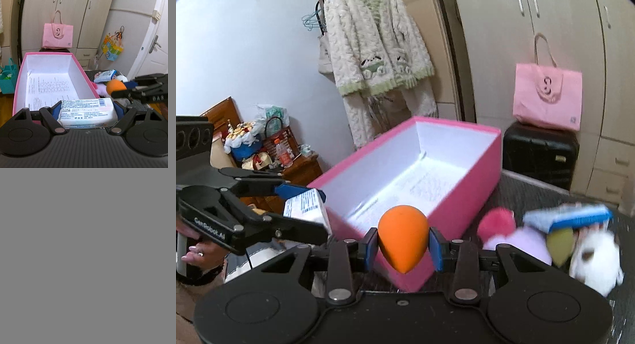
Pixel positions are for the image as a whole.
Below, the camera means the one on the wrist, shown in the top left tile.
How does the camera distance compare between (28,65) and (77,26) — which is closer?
(28,65)

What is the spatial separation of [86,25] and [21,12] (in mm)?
803

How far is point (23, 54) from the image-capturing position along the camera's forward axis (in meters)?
0.914

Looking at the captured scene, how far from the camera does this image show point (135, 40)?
0.788 m

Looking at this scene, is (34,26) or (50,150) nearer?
(50,150)

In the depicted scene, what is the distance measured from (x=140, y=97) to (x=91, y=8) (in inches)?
46.54

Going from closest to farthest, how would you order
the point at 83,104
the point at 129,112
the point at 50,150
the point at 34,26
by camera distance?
the point at 50,150, the point at 129,112, the point at 83,104, the point at 34,26

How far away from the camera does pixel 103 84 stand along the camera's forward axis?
41.7cm

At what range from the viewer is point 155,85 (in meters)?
0.155

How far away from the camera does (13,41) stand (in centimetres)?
89.2

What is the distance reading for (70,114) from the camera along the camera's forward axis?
121 mm

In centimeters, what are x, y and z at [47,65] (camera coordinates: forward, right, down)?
(40.2, -16.4, -8.0)

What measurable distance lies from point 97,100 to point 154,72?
137.2 cm

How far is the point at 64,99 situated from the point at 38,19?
35.66 inches

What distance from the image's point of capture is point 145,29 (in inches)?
25.62

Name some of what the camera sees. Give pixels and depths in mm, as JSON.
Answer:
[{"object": "box", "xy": [21, 80], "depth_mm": 257}, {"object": "tissue pack", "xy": [88, 113], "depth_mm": 121}]

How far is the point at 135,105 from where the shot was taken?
1.334 ft

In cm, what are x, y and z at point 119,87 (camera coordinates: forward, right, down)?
(19.9, 7.7, 0.7)
